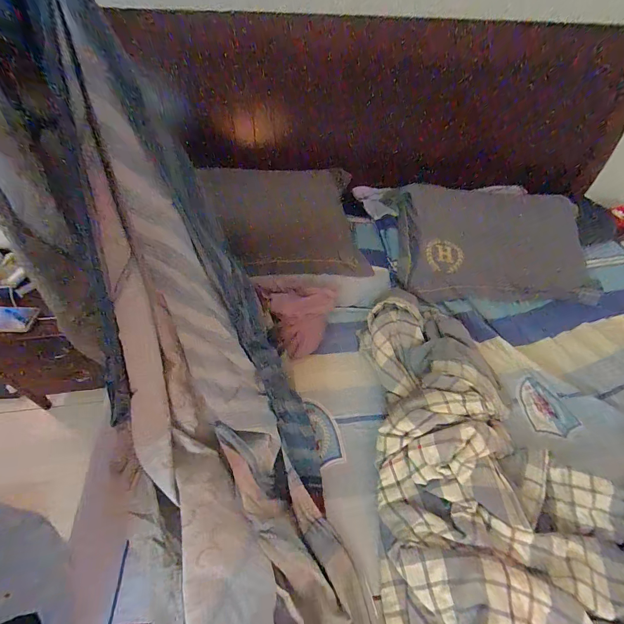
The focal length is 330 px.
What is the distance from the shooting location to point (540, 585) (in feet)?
1.656

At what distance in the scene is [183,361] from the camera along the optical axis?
0.558 meters

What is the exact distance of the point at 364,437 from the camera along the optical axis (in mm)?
746

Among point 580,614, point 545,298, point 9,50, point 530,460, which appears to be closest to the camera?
point 9,50

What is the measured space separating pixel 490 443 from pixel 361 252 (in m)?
0.604

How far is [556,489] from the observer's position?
666 millimetres

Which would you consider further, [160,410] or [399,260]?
[399,260]

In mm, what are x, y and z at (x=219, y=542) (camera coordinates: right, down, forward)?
(-144, 357, 506)

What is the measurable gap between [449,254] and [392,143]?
1.270 ft

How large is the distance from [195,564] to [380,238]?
0.940 meters

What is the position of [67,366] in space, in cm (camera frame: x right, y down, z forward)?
(-73.0, 16.3, 97.5)

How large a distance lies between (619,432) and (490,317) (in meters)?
0.403

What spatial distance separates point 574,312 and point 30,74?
1.336 meters

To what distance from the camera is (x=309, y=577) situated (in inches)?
20.68

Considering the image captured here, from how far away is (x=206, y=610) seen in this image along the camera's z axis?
1.520 feet

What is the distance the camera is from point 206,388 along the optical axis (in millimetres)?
575

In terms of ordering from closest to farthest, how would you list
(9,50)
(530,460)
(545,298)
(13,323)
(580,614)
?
(9,50)
(580,614)
(530,460)
(13,323)
(545,298)

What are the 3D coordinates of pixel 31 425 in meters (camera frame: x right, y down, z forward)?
(-1.033, 0.420, 1.204)

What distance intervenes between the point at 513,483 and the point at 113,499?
76.8cm

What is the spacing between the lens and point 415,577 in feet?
1.792

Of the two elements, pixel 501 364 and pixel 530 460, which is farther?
pixel 501 364

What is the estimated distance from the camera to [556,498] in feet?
2.152

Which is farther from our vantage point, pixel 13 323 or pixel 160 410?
pixel 13 323
